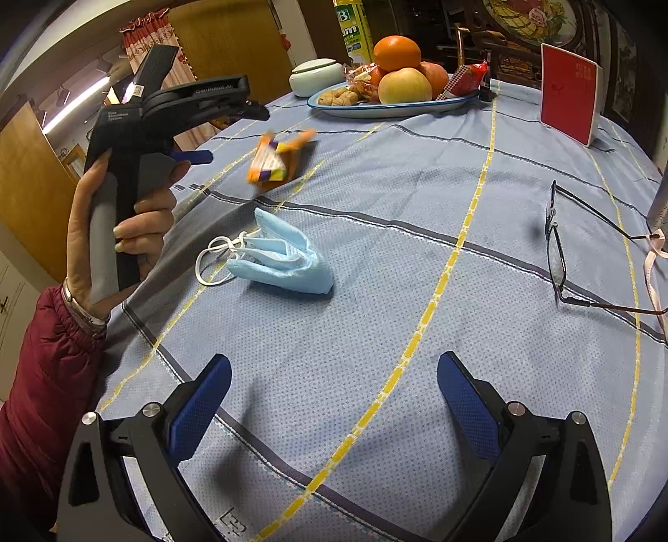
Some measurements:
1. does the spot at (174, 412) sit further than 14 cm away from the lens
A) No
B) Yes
A
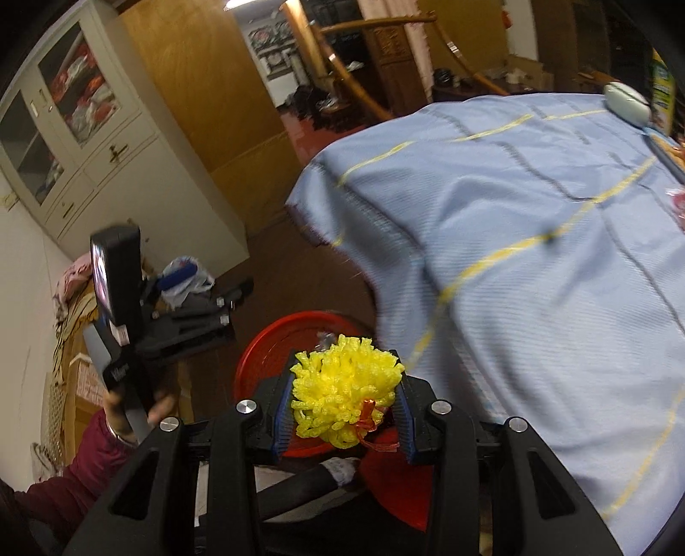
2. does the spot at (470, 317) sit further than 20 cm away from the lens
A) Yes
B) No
B
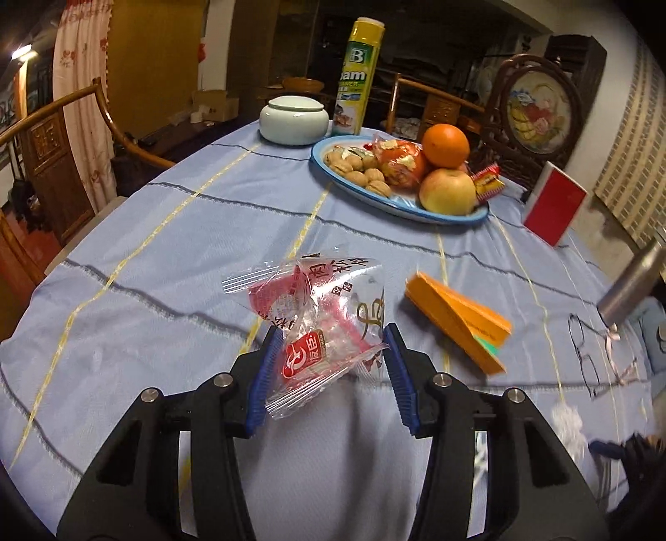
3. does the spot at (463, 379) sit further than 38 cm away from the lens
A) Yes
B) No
B
